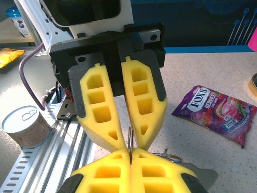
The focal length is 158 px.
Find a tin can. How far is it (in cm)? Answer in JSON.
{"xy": [25, 126], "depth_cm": 31.4}
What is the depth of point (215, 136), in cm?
35.4
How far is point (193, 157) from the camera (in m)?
0.322
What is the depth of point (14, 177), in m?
0.308
